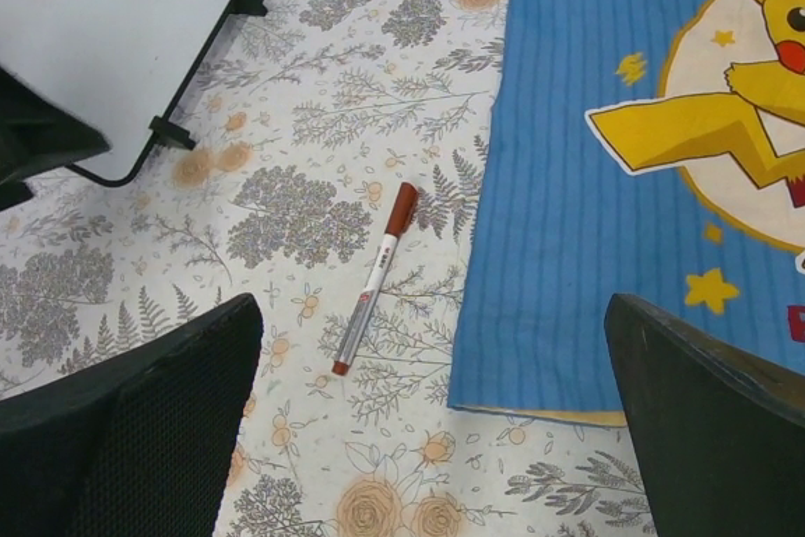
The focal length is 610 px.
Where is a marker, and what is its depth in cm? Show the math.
Position in the image: (405, 199)
Endpoints: (339, 375), (412, 186)
Apparent span = sqrt((412 - 339)**2 + (375 - 186)**2) = 203 px
True span ~ 13.9 cm
Distance from the camera = focal length * true span / apparent span = 610 * 13.9 / 203 = 41.8 cm
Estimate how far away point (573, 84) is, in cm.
43.1
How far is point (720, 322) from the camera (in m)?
0.319
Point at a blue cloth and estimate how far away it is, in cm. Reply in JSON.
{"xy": [591, 234], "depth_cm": 37.4}
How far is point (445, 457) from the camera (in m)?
0.349
